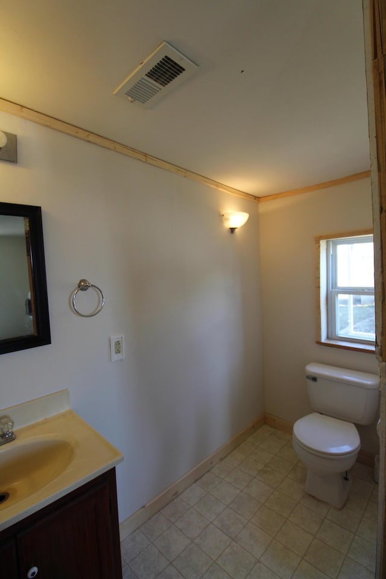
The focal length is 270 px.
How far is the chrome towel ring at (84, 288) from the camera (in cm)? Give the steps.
Edge pixels: (96, 285), (77, 315)
Physical size ~ 18.6 cm
Size in pixels = sqrt((96 - 77)**2 + (315 - 285)**2) = 36 px
Distance from the camera = focal length * physical size / size in pixels = 270 * 18.6 / 36 = 139.5 cm
